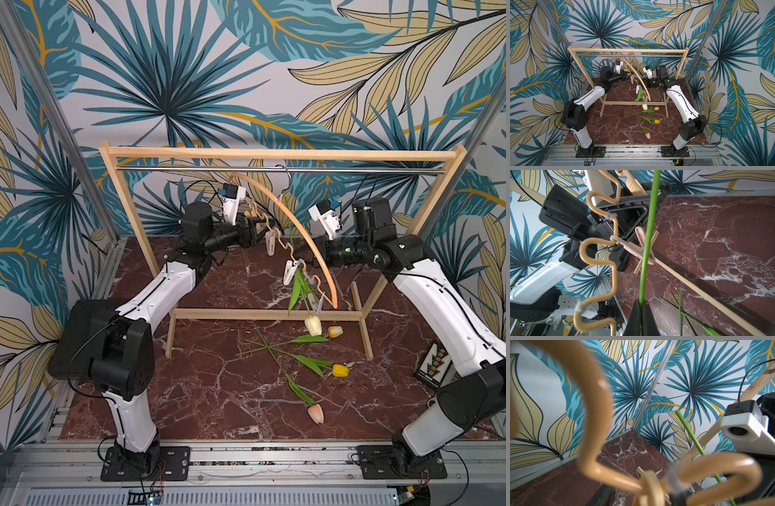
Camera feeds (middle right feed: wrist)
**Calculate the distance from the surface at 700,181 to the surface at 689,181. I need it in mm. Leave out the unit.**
50

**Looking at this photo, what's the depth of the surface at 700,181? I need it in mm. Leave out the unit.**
424

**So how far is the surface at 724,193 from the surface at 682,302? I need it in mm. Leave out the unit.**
457

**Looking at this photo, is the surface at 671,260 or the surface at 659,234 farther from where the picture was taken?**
surface at 659,234

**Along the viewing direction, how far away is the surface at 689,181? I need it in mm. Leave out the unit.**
454

